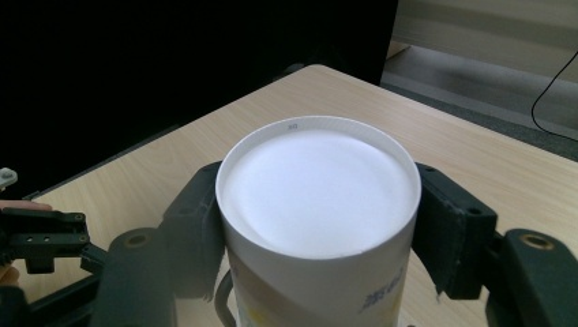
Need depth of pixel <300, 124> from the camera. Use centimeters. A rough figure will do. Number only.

10

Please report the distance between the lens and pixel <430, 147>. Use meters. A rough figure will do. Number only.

0.38

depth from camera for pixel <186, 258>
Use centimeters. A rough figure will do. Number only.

7

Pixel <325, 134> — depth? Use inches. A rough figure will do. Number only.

4

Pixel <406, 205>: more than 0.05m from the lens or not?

yes

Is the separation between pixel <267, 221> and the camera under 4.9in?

yes

